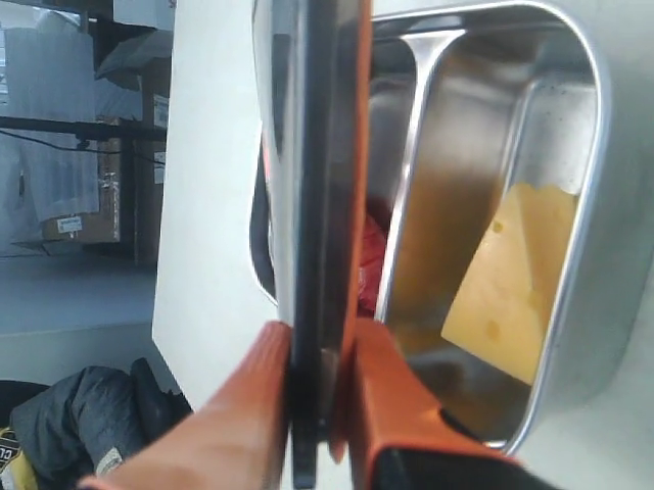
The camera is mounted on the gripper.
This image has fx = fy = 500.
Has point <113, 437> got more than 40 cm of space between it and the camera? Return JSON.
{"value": true}
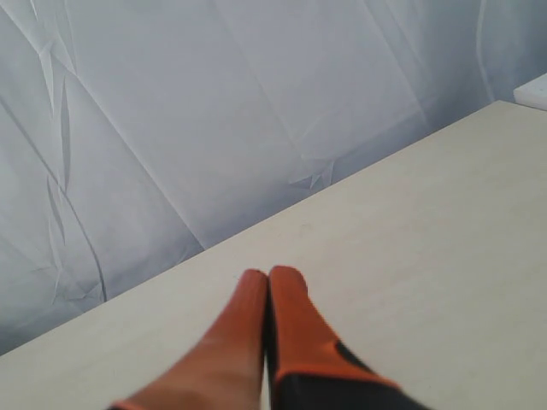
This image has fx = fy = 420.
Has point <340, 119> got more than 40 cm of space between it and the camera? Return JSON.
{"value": true}
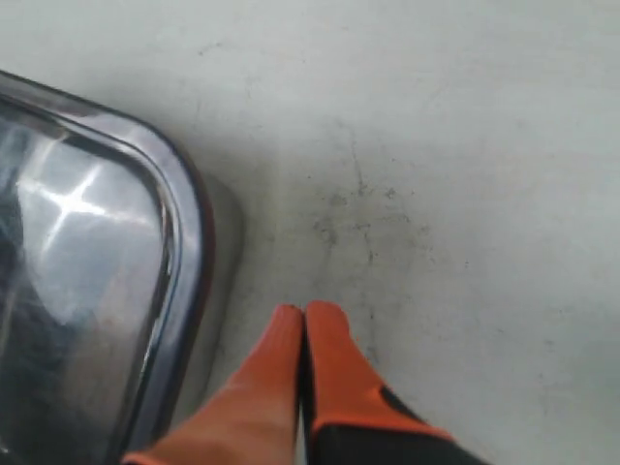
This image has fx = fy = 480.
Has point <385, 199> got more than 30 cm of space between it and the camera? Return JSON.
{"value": false}
